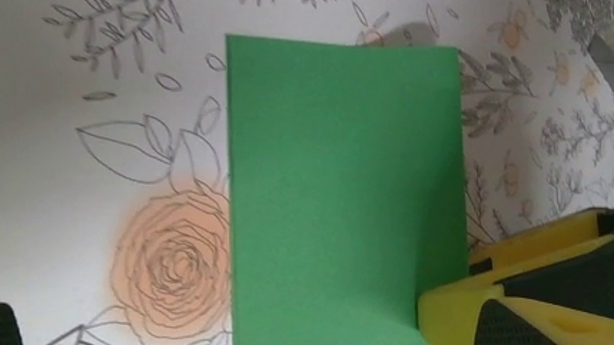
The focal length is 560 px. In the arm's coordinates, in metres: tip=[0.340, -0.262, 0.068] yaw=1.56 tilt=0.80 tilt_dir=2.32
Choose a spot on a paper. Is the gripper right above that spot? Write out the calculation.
Paper: at (347, 236)
Where the gripper would land: (120, 277)
Error right in the image ~ 0.075 m
Error up in the image ~ 0.003 m
Image right, in the arm's axes = (cos(yaw), sin(yaw)) = (cos(1.56), sin(1.56)) = (0.011, 1.000)
Image up, in the arm's axes = (-sin(yaw), cos(yaw)) = (-1.000, 0.011)
Move = error right * image right + error up * image up = 0.075 * (0.011, 1.000) + 0.003 * (-1.000, 0.011) = (-0.002, 0.075) m
Goal = tip + move = (0.340, -0.262) + (-0.002, 0.075) = (0.338, -0.187) m
Distance to move = sqrt((-0.002)**2 + 0.075**2) = 0.075 m
Lined up (within 0.02 m)? 0.075 >= 0.02, so no
